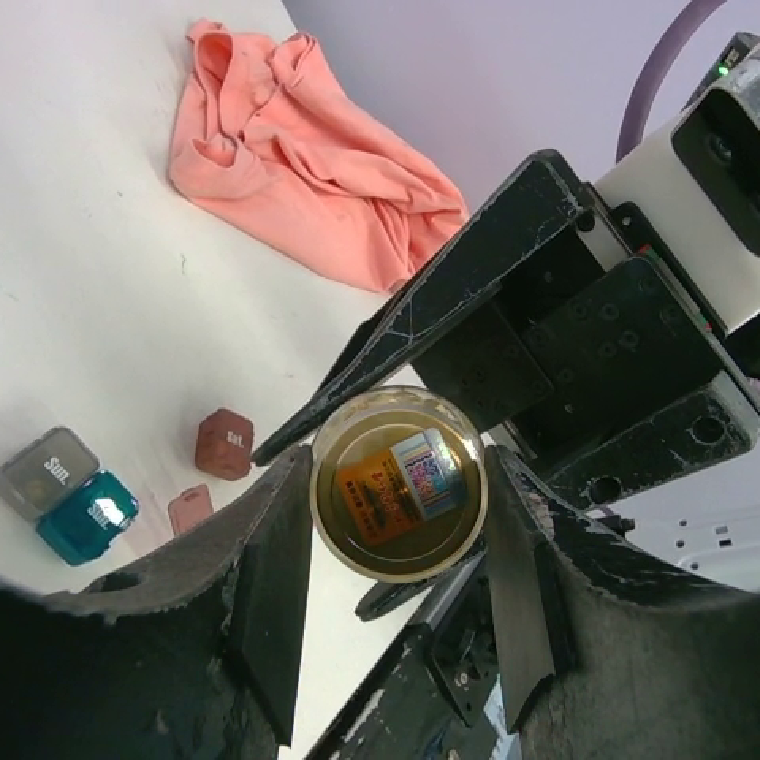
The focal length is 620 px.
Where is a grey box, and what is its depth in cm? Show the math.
Pixel: (56, 466)
Edge pixels: (25, 449), (65, 498)
Size in the image = √((65 − 25)² + (498 − 449)²) = 63 px
Physical size ≈ 2.8 cm
Distance = focal length × physical size ÷ size in the image = 620 × 2.8 ÷ 63 = 27.6 cm
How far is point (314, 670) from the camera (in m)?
0.069
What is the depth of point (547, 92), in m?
0.695
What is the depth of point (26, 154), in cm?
36.1
